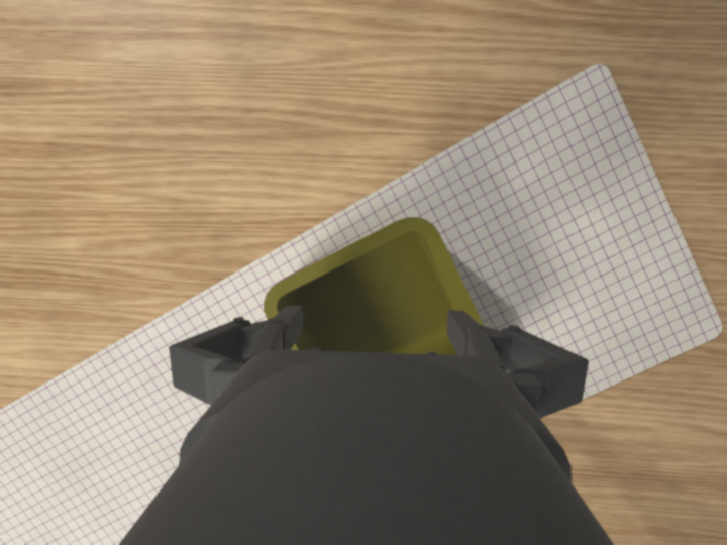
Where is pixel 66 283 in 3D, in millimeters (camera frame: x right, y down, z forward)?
(-223, 8, 245)

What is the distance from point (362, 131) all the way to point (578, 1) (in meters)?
0.15

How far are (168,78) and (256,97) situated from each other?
0.06 metres

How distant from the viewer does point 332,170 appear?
22.4 cm

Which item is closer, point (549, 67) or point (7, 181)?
point (549, 67)

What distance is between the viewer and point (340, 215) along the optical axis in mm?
227

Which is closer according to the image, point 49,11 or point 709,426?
point 49,11

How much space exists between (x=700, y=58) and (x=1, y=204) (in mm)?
484

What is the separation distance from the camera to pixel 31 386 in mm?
259

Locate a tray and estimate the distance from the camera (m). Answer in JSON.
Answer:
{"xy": [378, 294], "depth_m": 0.231}

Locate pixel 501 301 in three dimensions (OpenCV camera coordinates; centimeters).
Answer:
(9.7, 2.0, 23.0)

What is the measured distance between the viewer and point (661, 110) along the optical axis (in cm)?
20.9

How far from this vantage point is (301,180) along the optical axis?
226mm

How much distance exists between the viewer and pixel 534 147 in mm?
215

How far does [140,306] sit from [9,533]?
9.53 inches

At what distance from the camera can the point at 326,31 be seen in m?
0.21

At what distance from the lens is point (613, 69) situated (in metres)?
0.21

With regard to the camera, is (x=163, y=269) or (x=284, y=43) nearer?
(x=284, y=43)
